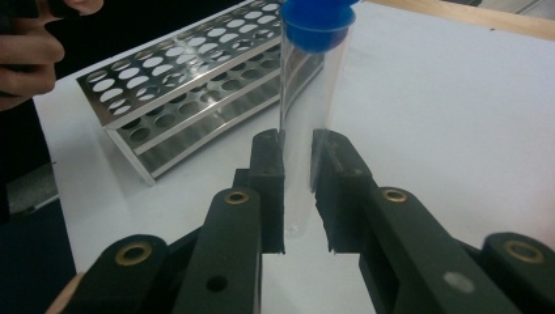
depth of pixel 433,47: 33.7 cm.
pixel 546,157 z-depth: 21.2 cm.
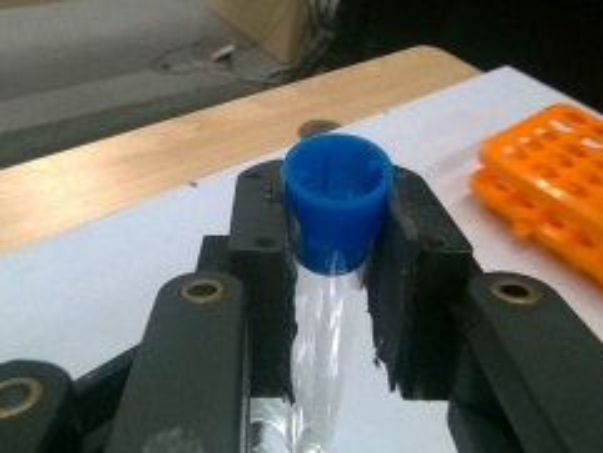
depth of pixel 426,13: 136.0 cm.
pixel 314,103 z-depth: 51.3 cm.
